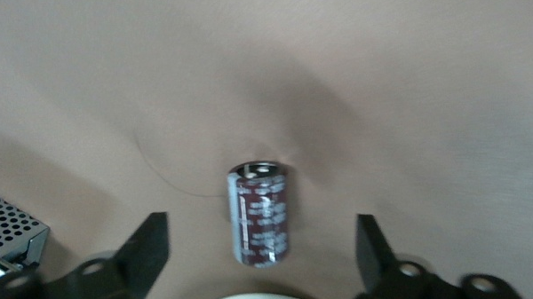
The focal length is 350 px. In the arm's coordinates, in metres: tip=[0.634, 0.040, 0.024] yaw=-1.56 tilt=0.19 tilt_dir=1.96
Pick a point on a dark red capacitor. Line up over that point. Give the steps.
Dark red capacitor: pixel (258, 225)
Spot straight below the gripper: (264, 229)
Offset right in the image ≈ -0.003 m
Offset up in the image ≈ 0.002 m
Image right, in the arm's axes = (cos(yaw), sin(yaw)) = (cos(-1.56), sin(-1.56)) = (0.011, -1.000)
Image up, in the arm's axes = (-sin(yaw), cos(yaw)) = (1.000, 0.011)
Move = offset right * image right + offset up * image up = -0.003 * (0.011, -1.000) + 0.002 * (1.000, 0.011) = (0.002, 0.003) m
New position = tip + move = (0.634, 0.040) + (0.002, 0.003) = (0.636, 0.043) m
Length of the move = sqrt(0.002^2 + 0.003^2) = 0.004 m
Lined up to begin with (within 0.02 m)? 0.004 < 0.02, so yes
